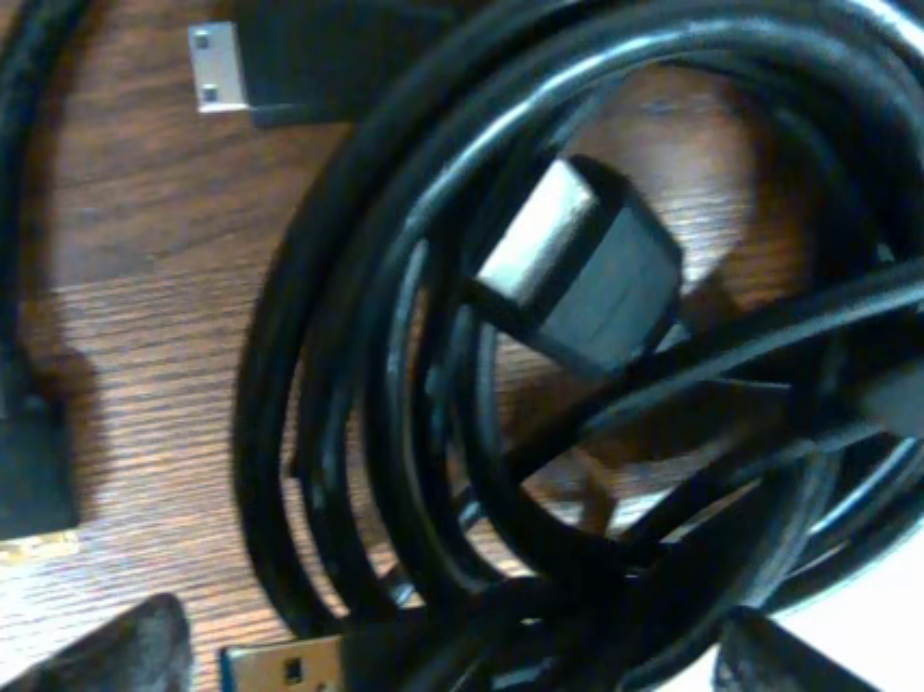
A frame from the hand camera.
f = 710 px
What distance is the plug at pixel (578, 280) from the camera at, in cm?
7.5 cm
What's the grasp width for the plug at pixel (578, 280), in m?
0.020 m
